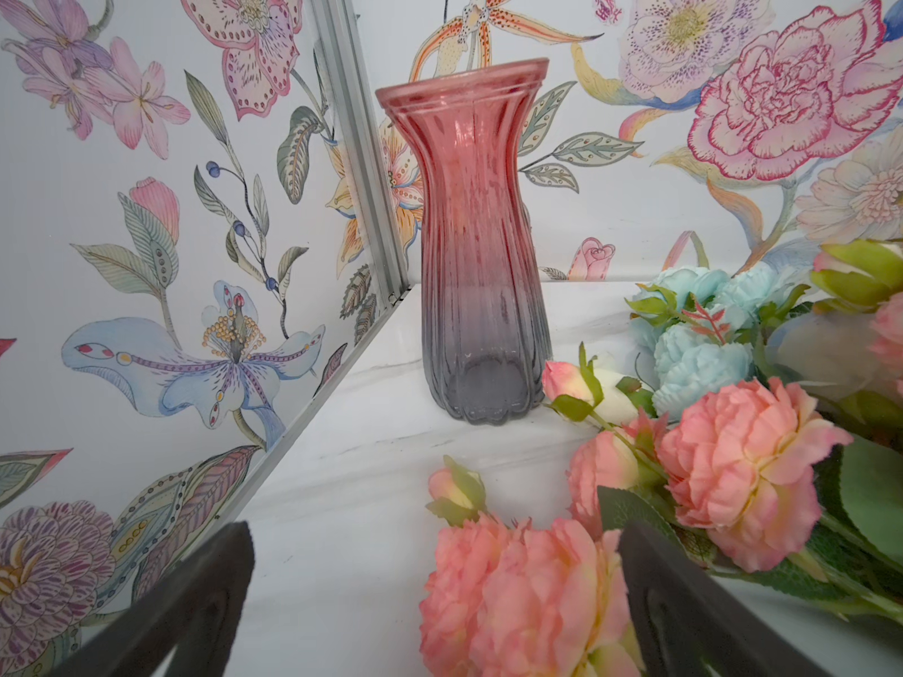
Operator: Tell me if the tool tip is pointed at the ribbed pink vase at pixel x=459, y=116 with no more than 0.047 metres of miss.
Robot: no
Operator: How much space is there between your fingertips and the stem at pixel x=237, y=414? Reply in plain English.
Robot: Measured at the fingertips, my distance to the stem at pixel x=237, y=414 is 0.312 metres.
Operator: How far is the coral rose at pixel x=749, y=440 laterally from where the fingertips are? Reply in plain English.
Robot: Lining my fingers up with the coral rose at pixel x=749, y=440 takes a sideways move of 0.115 metres right.
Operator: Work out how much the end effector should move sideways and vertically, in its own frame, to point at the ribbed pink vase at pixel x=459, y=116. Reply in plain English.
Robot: To center the ribbed pink vase at pixel x=459, y=116 on the tool axis, the gripper moves 0.012 metres right and 0.092 metres up.
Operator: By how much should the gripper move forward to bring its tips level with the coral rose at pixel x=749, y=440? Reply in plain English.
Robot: The fingertips would come level with the coral rose at pixel x=749, y=440 after a forward move of 0.046 metres.
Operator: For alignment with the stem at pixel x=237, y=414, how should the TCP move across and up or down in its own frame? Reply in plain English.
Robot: To line the gripper up with the stem at pixel x=237, y=414 in its own frame, it should move 0.183 metres left and 0.133 metres down.
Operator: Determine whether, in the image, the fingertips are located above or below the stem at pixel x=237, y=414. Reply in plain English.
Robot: The fingertips appear below the stem at pixel x=237, y=414 in the image.
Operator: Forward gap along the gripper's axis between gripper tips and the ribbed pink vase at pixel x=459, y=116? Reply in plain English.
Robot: Depth-wise, along the approach, the ribbed pink vase at pixel x=459, y=116 lies in front of the fingers by 0.161 metres.
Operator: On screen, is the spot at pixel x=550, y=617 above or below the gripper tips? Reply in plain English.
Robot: The spot at pixel x=550, y=617 appears below the gripper tips in the shot.
